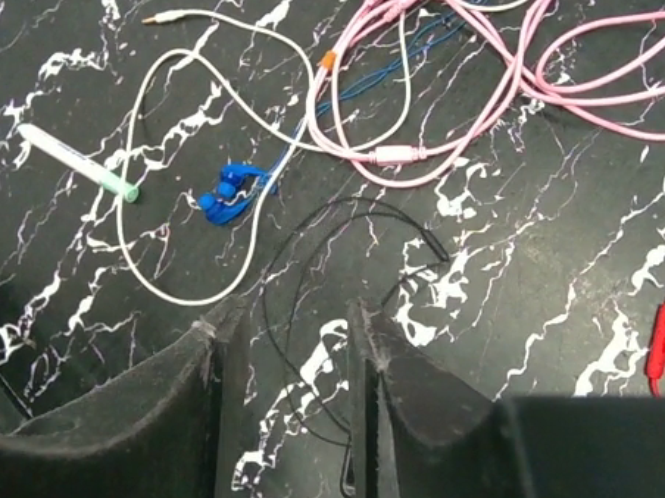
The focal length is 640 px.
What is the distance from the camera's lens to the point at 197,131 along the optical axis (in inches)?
18.32

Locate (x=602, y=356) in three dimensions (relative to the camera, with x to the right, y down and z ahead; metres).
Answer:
(0.156, 0.062, 0.371)

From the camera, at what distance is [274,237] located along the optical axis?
43.8 centimetres

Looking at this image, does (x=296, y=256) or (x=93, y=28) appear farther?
(x=93, y=28)

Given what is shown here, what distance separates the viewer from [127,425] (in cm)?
7.3

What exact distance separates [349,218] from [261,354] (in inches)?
4.30

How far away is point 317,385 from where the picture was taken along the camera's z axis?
16.42 inches

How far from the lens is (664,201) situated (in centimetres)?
37.1

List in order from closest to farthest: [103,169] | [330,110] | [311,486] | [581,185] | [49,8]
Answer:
[581,185] < [311,486] < [330,110] < [103,169] < [49,8]

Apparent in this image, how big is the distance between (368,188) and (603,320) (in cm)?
16.5

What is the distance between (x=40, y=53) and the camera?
518 millimetres

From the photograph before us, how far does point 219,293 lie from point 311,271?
68mm

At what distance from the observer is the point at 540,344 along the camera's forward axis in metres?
0.381

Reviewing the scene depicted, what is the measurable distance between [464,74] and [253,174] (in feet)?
0.513

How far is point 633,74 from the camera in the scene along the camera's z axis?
0.384 m

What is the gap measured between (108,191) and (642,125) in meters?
0.371

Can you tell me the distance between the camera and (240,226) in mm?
446

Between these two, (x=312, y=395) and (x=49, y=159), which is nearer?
(x=312, y=395)

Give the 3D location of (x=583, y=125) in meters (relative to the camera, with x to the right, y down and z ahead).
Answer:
(0.154, -0.076, 0.389)

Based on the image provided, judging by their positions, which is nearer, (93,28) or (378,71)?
(378,71)

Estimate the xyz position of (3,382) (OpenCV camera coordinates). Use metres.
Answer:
(-0.254, 0.103, 0.490)

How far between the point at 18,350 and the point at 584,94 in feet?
1.456

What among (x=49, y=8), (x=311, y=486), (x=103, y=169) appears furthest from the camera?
(x=49, y=8)
